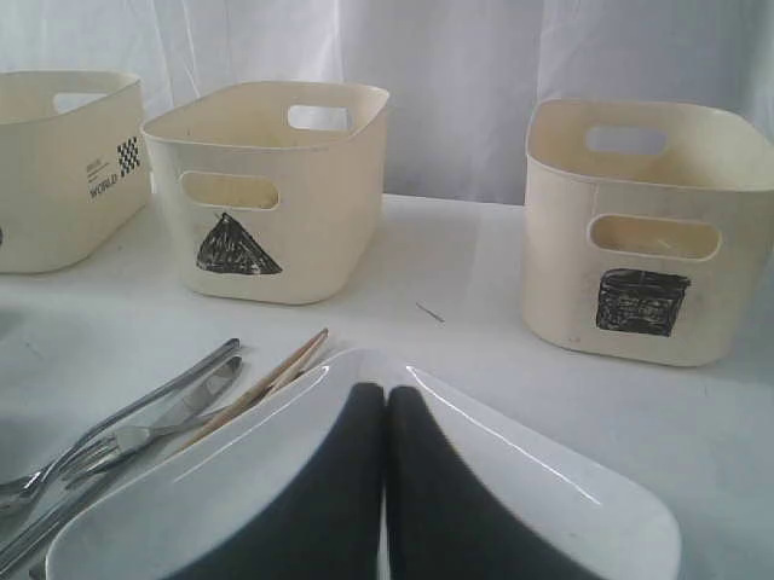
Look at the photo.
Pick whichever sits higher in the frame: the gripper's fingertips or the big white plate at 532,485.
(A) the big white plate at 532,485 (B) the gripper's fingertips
B
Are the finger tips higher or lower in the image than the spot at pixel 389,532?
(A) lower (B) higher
B
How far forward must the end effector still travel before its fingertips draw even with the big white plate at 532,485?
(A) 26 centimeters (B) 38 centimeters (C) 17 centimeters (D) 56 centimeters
C
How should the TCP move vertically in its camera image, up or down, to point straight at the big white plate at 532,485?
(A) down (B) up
A
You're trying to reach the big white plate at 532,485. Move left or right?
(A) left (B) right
B
